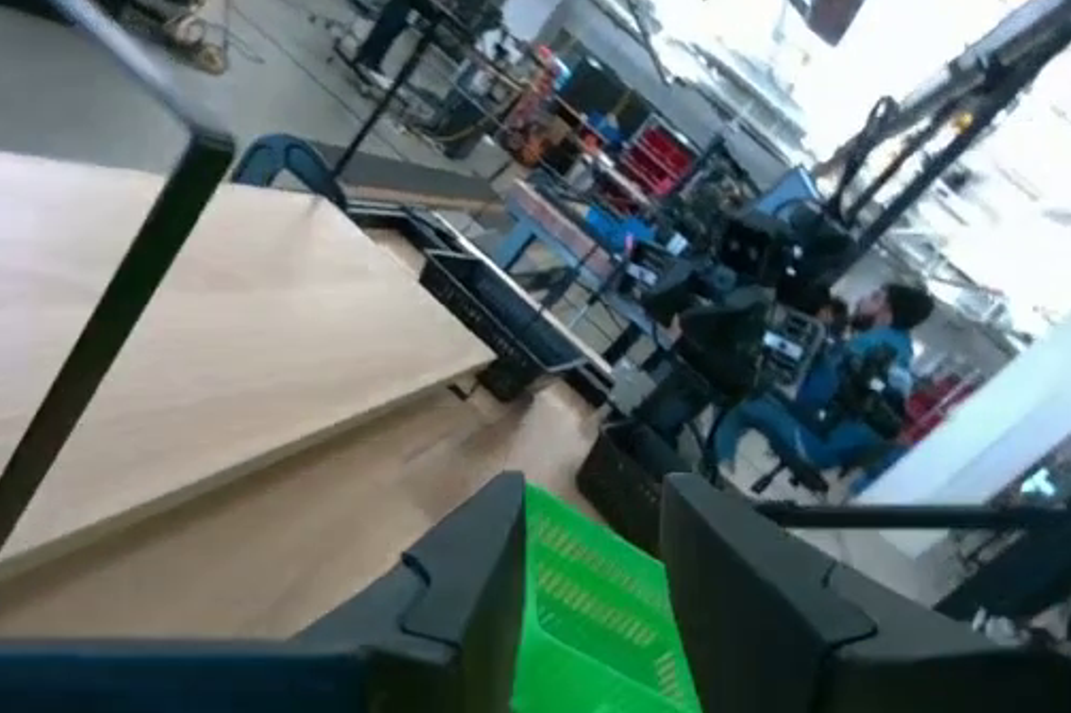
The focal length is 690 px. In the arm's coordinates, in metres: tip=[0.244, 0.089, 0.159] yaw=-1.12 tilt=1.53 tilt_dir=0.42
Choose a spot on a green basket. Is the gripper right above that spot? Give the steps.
Green basket: pixel (569, 669)
Spot straight below the gripper: below the picture
Offset right in the picture ≈ 0.103 m
Offset up in the picture ≈ 0.135 m
Picture right, in the arm's axes = (cos(yaw), sin(yaw)) = (cos(-1.12), sin(-1.12)) = (0.436, -0.900)
Picture up, in the arm's axes = (-sin(yaw), cos(yaw)) = (0.900, 0.436)
Move = offset right × picture right + offset up × picture up = 0.103 × (0.436, -0.900) + 0.135 × (0.900, 0.436) = (0.166, -0.034) m
New position = tip + move = (0.244, 0.089) + (0.166, -0.034) = (0.410, 0.055) m
Distance to move = √(0.166² + (-0.034)²) = 0.169 m
Lined up (within 0.02 m)? 0.169 ≥ 0.02, so no
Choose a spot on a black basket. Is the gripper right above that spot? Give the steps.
Black basket: pixel (616, 467)
Spot straight below the gripper: below the picture
Offset right in the picture ≈ 0.165 m
Offset up in the picture ≈ 0.390 m
Picture right, in the arm's axes = (cos(yaw), sin(yaw)) = (cos(-1.12), sin(-1.12)) = (0.436, -0.900)
Picture up, in the arm's axes = (-sin(yaw), cos(yaw)) = (0.900, 0.436)
Move = offset right × picture right + offset up × picture up = 0.165 × (0.436, -0.900) + 0.390 × (0.900, 0.436) = (0.423, 0.022) m
New position = tip + move = (0.244, 0.089) + (0.423, 0.022) = (0.667, 0.111) m
Distance to move = √(0.423² + 0.022²) = 0.424 m
Lined up (within 0.02 m)? 0.424 ≥ 0.02, so no
